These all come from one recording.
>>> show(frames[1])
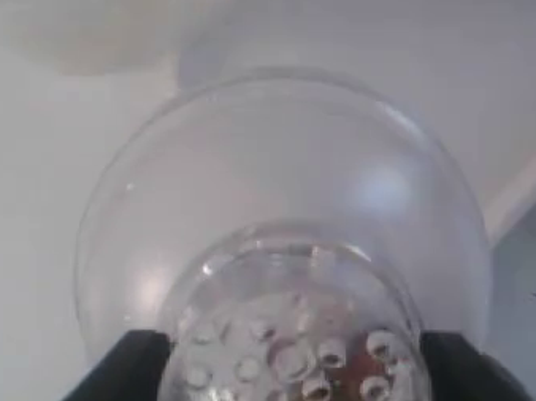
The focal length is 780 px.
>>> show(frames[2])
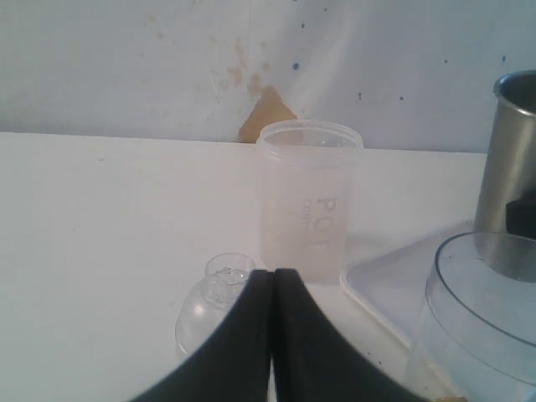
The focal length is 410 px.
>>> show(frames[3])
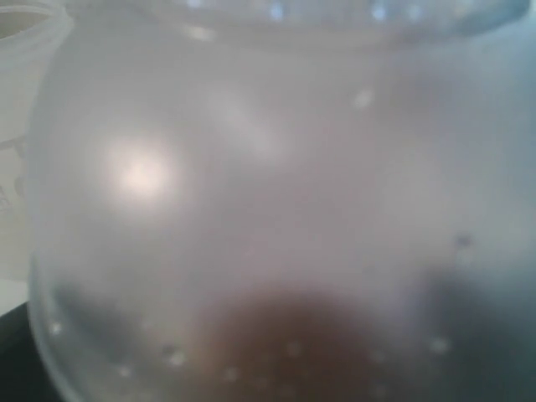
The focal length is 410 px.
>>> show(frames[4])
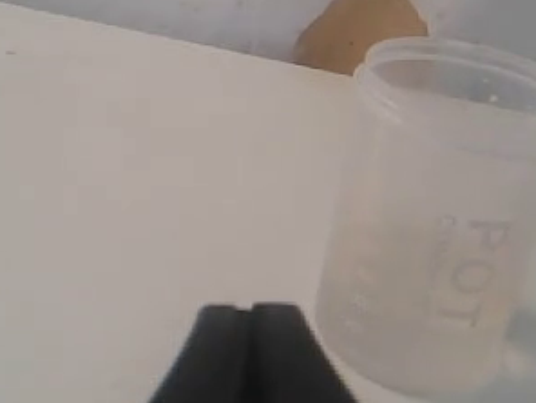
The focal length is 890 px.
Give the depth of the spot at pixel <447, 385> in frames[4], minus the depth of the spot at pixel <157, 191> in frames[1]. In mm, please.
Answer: 251
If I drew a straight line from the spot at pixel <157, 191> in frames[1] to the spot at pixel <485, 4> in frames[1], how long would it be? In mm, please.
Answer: 267
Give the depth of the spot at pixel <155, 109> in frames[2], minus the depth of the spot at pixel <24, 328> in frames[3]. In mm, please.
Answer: 616
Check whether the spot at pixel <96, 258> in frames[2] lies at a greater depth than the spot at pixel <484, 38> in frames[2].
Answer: No
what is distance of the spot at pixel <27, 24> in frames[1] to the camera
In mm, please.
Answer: 270
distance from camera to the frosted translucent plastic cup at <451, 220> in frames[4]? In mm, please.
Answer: 378
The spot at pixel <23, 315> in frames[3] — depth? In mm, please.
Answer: 87
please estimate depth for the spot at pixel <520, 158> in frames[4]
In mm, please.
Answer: 369
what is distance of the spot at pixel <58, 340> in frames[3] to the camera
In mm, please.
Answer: 94
